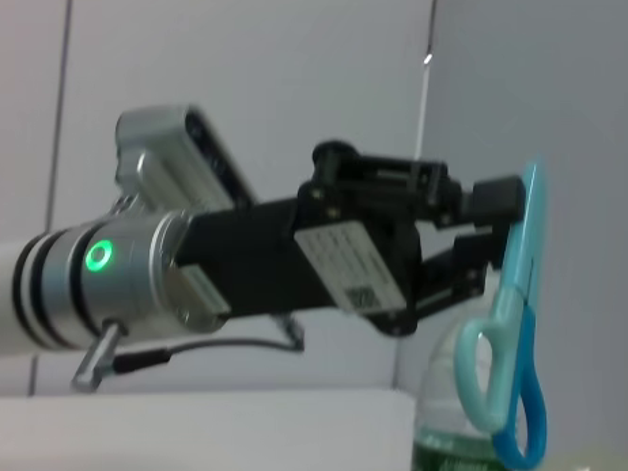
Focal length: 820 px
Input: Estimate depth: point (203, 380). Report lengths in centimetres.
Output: 89.9 cm
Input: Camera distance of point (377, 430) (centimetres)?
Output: 79.0 cm
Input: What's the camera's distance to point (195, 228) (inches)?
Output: 15.4 in
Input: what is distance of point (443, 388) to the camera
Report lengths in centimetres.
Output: 45.6 cm
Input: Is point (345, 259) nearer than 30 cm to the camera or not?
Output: No
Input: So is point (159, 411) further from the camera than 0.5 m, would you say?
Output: Yes
